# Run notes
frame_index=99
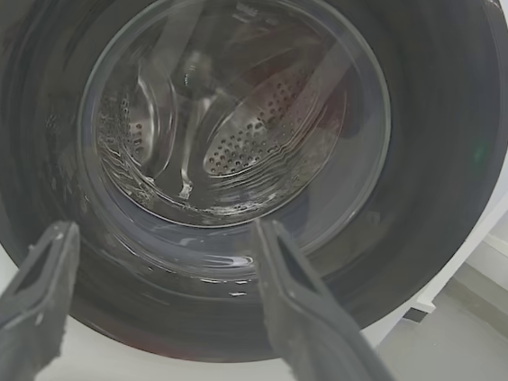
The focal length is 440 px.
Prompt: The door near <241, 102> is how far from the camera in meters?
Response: 0.482 m

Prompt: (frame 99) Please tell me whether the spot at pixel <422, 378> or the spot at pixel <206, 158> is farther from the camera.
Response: the spot at pixel <422, 378>

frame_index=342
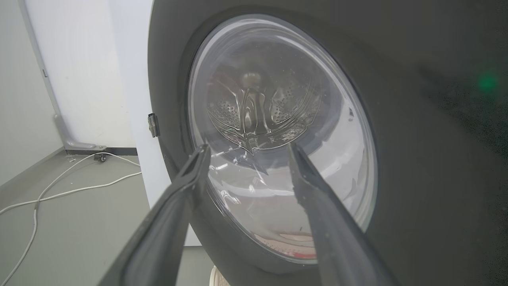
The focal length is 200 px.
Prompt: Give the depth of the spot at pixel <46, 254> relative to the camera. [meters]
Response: 0.587 m

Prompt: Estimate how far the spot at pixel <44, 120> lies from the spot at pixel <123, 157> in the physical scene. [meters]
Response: 0.397 m

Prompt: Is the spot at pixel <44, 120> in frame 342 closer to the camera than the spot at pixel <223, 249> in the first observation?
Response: no

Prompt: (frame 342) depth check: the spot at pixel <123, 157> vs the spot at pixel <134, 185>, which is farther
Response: the spot at pixel <123, 157>

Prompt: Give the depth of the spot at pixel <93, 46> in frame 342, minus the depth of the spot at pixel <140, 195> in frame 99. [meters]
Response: 0.343 m

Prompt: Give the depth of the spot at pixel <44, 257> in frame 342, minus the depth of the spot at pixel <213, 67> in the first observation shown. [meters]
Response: 0.125 m

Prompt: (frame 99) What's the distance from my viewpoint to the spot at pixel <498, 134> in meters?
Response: 0.429 m

